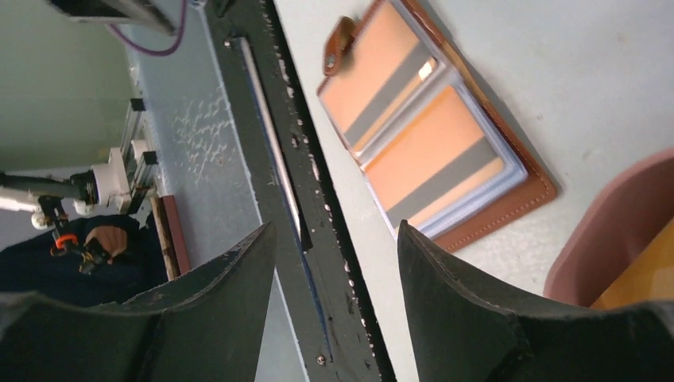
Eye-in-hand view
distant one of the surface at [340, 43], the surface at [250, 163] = surface at [250, 163]
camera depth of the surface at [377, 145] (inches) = 9.1
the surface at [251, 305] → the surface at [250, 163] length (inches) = 11.7
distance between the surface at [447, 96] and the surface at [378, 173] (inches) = 2.7
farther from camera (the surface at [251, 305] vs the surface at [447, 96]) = surface at [447, 96]
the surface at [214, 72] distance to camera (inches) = 16.9
